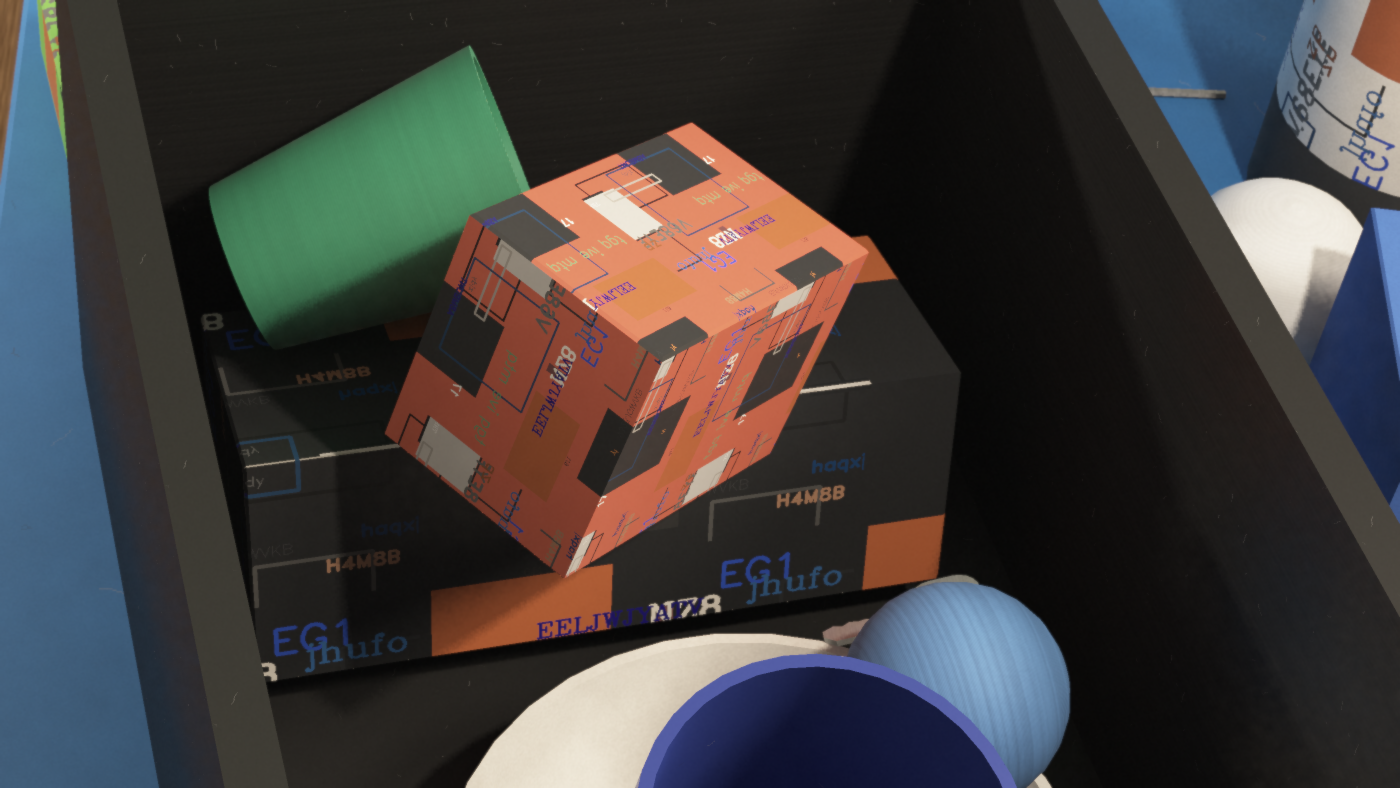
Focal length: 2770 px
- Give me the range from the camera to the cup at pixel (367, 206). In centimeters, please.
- 69.9 cm, roughly.
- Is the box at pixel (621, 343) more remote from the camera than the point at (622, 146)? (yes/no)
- no
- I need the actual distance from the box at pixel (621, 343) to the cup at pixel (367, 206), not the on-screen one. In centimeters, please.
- It comes to 10.3 cm.
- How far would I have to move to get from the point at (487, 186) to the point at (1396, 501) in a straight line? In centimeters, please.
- It comes to 25.5 cm.
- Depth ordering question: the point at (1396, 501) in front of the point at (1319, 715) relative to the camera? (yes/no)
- no
